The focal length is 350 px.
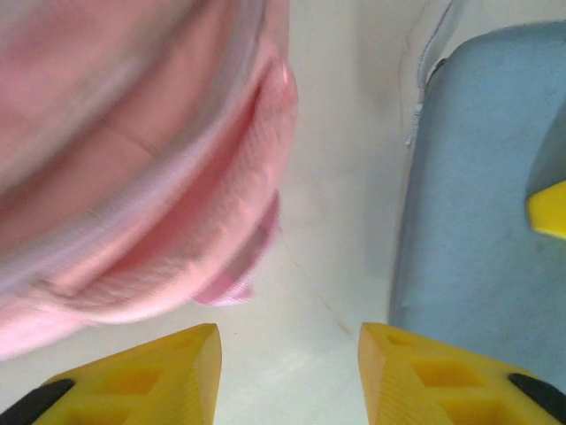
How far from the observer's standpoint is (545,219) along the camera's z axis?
0.457ft

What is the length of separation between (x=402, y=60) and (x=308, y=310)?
0.675 feet

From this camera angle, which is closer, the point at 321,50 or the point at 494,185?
the point at 494,185

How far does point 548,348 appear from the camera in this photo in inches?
5.50

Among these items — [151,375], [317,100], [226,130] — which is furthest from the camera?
[317,100]

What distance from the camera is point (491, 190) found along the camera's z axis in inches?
5.88

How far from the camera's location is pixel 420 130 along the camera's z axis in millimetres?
163

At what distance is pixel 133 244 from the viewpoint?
12.5 centimetres

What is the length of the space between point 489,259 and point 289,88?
114 millimetres

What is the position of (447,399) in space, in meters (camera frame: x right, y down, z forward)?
(0.028, 0.032, 0.058)

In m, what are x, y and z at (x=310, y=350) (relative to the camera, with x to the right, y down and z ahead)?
(0.016, 0.084, 0.209)

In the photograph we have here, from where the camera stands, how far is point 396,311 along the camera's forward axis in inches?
6.27

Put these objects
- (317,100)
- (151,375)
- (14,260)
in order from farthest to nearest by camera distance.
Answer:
(317,100), (14,260), (151,375)

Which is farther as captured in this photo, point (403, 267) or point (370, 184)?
point (370, 184)

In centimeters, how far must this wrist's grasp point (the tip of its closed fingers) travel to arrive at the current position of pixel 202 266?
4.8

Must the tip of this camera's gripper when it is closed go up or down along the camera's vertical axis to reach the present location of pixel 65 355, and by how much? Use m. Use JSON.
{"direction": "down", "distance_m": 0.034}

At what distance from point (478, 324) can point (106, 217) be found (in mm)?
152

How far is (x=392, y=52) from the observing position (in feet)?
0.888

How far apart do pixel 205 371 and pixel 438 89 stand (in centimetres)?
15.0

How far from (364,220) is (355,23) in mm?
150

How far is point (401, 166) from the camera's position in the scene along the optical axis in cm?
25.6

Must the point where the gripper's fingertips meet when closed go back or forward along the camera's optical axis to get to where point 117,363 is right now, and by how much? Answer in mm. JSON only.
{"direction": "back", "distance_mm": 23}

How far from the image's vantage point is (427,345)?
76mm

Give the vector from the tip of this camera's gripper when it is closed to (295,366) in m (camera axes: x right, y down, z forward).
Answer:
(0.005, 0.057, 0.110)

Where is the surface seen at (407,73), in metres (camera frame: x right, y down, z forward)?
(0.098, -0.109, 0.273)

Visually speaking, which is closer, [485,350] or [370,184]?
[485,350]

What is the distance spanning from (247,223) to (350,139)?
0.133 m
